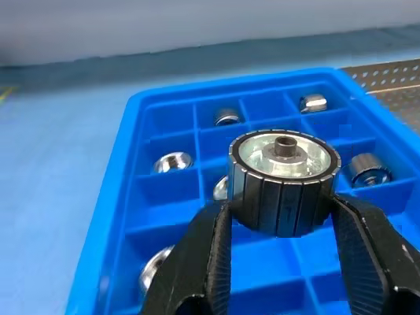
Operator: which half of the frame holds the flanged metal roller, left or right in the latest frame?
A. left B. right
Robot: B.
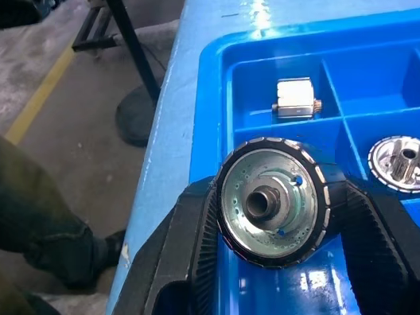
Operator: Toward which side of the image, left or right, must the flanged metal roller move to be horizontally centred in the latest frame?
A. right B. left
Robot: B.
